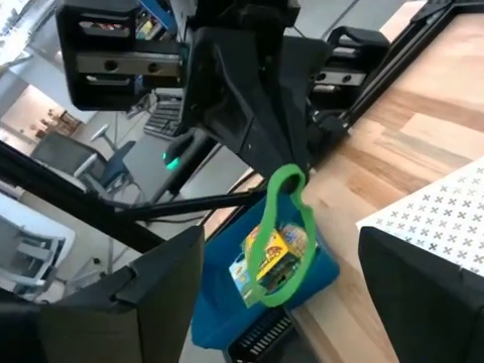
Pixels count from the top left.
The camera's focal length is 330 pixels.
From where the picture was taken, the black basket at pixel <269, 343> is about 18.8 inches away.
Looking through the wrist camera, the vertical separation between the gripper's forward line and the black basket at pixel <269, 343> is 13.0 inches down.
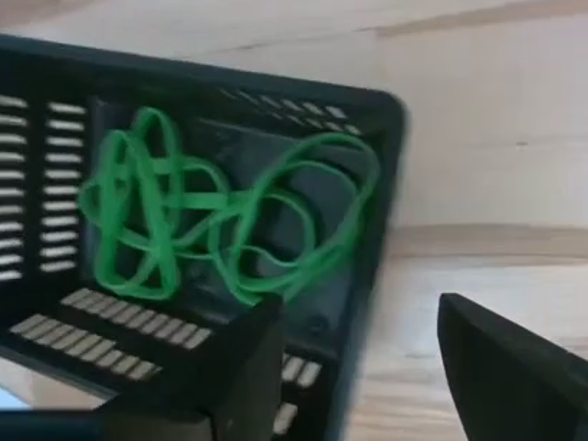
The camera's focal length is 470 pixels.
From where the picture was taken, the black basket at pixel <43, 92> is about 7.3 inches away.
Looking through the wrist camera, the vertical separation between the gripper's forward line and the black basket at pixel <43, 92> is 1.8 inches up.
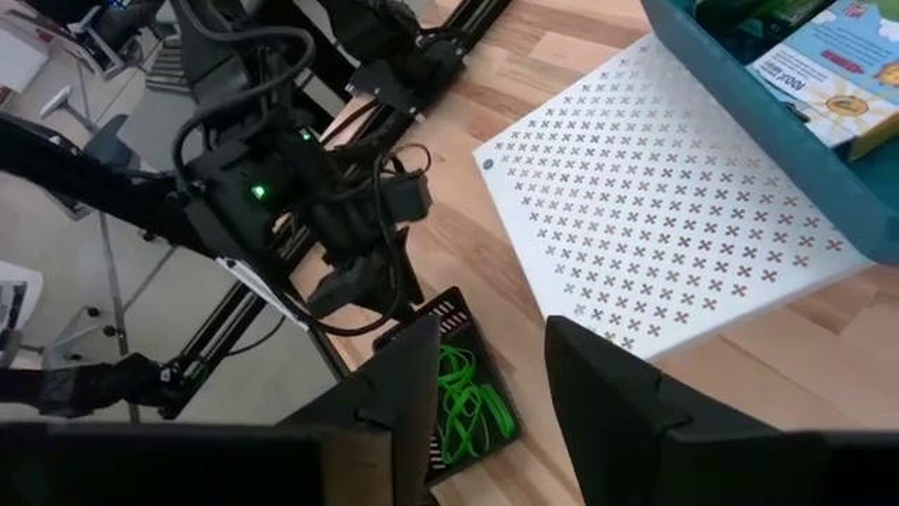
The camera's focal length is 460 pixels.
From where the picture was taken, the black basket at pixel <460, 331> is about 19.0 inches away.
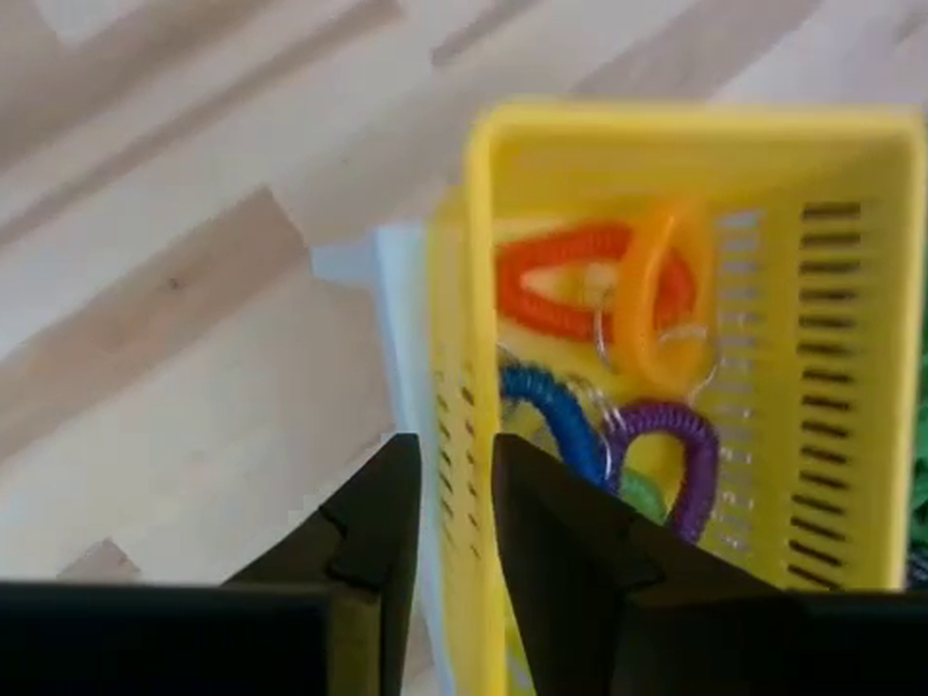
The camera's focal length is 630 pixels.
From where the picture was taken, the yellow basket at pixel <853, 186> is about 6.2 inches away.
